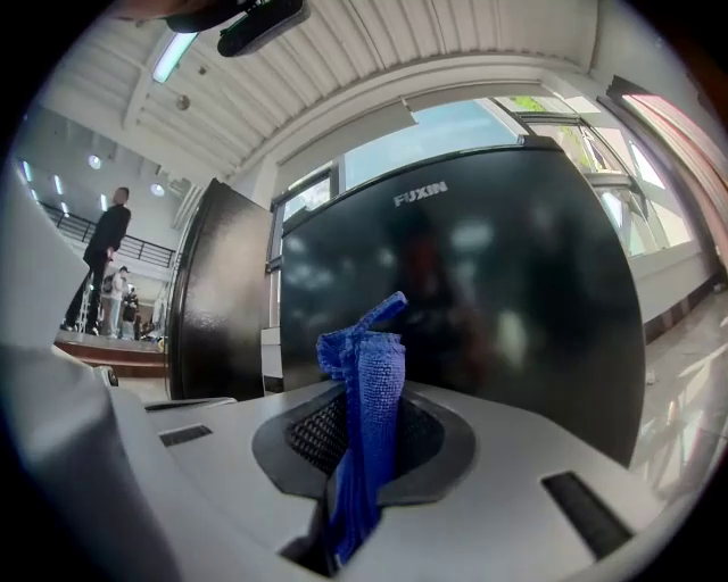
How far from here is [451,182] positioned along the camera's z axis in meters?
0.137

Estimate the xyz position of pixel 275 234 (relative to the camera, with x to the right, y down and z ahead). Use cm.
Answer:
(-101.6, -63.2, 170.1)

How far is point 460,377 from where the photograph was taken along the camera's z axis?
0.113m

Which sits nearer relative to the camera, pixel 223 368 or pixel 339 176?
pixel 223 368

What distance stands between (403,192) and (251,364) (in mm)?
880

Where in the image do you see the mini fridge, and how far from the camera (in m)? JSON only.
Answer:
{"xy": [489, 307], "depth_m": 0.113}

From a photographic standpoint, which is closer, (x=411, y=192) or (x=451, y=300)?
(x=451, y=300)

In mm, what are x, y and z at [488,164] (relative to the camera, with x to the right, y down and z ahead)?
(118, -126, 124)

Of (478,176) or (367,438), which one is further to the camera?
(478,176)

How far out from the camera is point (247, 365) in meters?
0.647

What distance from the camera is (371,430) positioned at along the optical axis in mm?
77

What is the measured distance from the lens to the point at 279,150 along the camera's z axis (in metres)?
1.739

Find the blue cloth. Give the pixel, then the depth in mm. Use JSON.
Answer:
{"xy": [372, 391], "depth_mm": 78}

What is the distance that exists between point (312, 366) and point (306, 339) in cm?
3.0

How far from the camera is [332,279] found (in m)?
0.176

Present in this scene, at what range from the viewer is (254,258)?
77.8 cm

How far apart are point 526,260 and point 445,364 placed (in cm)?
10.3

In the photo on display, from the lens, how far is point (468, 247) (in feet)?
0.411

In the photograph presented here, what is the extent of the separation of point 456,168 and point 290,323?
249mm
